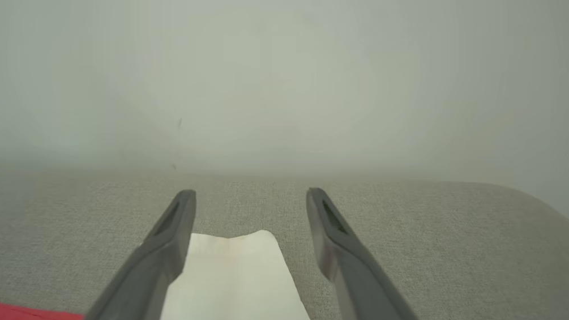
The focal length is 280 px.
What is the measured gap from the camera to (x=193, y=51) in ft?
1.229

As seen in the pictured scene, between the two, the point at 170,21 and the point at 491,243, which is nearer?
the point at 491,243

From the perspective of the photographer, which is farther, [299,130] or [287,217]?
[299,130]

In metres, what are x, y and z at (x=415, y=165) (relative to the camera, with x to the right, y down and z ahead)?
(0.210, 0.009, 0.466)

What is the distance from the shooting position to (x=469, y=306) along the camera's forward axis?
0.205m

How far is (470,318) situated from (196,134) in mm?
400

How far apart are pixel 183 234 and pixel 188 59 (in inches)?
13.69

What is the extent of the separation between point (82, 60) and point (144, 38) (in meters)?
0.101

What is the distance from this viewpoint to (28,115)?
0.419m

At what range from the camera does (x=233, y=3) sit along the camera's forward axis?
34.7 cm

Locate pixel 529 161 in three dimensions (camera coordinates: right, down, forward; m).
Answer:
(0.386, 0.002, 0.458)

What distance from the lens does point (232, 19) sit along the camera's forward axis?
0.356 m

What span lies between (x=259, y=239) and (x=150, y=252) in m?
0.177

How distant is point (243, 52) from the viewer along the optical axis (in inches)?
14.81

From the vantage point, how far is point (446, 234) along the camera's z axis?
26.9 centimetres

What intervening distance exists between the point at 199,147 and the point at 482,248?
39.0 centimetres

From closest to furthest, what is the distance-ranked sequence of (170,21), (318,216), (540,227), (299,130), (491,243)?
1. (318,216)
2. (491,243)
3. (540,227)
4. (170,21)
5. (299,130)

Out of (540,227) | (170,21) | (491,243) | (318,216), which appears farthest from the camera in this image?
(170,21)

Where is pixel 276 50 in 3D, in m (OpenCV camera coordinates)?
(-0.013, -0.143, 0.376)

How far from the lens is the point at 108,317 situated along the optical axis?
0.054 meters

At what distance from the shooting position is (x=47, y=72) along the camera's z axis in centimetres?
38.4

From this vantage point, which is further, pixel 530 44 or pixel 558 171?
pixel 558 171

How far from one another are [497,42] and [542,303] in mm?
309
